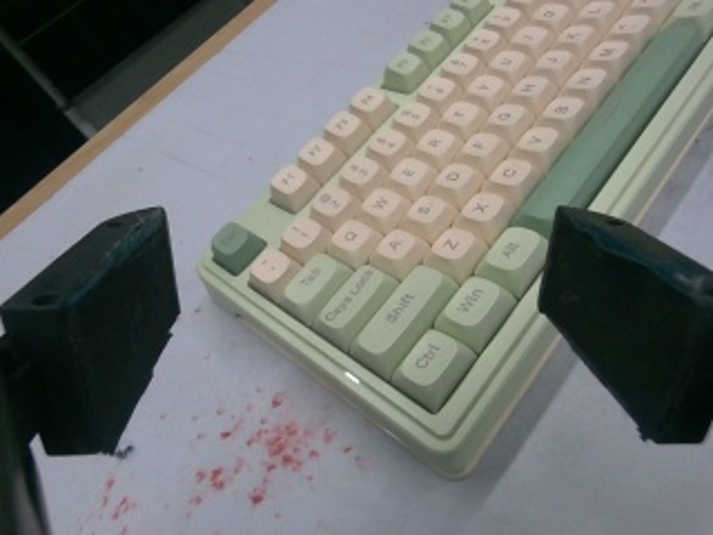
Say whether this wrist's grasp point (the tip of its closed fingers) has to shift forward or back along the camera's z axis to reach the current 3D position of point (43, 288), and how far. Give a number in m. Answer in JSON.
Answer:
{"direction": "back", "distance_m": 0.038}

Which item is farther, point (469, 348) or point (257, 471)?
point (257, 471)

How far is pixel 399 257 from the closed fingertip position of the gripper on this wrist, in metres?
0.070

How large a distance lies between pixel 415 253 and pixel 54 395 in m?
0.129

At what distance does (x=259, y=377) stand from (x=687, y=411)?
160mm

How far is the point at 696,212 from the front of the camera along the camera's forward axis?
18.1cm

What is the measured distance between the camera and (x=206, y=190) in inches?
12.07

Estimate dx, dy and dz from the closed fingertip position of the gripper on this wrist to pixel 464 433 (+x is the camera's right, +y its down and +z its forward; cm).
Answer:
(3.2, 5.3, 3.4)

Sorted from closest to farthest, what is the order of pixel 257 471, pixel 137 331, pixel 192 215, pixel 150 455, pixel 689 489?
pixel 137 331 < pixel 689 489 < pixel 257 471 < pixel 150 455 < pixel 192 215

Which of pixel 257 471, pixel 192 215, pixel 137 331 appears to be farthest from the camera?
pixel 192 215

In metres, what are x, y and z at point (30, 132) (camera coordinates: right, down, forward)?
(-1.005, -0.415, 1.434)

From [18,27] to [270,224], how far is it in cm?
152.9

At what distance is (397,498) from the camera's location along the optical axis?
6.12 inches

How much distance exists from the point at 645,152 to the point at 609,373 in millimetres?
125

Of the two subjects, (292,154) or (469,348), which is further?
(292,154)

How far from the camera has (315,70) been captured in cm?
35.4

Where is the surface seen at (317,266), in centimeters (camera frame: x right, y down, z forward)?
(-1.5, 0.0, 18.5)

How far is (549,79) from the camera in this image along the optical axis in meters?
0.212

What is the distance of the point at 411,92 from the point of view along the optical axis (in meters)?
0.239

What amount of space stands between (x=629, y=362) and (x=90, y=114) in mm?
1738

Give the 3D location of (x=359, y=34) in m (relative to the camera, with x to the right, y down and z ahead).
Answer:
(0.002, -0.175, 0.363)

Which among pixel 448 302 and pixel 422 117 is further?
pixel 422 117

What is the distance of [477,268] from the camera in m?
0.167

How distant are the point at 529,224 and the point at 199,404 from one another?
0.152 m

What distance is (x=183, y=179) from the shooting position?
0.326 metres

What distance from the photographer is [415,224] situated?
0.604 feet

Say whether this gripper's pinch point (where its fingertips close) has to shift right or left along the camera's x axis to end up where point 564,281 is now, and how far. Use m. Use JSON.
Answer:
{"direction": "right", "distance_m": 0.042}
